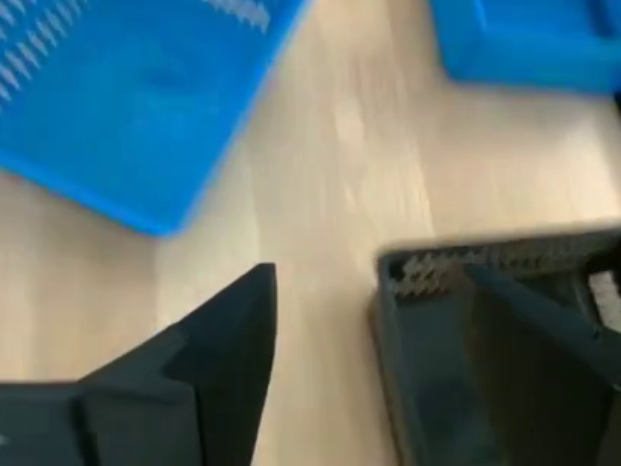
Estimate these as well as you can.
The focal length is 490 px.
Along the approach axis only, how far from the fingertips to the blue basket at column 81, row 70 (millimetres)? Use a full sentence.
The axial distance from the jaws to the blue basket at column 81, row 70 is 145 millimetres.
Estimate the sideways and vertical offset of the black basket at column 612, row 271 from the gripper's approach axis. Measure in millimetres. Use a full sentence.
To center the black basket at column 612, row 271 on the tool axis, the gripper moves 138 millimetres to the right and 68 millimetres down.
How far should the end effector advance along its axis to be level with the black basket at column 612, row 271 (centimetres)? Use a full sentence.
For the fingertips to be even with the black basket at column 612, row 271, the arm must advance 12.5 centimetres.
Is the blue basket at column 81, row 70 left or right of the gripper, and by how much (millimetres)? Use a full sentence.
Measured left/right from the fingertips, the blue basket at column 81, row 70 sits 126 millimetres to the left.
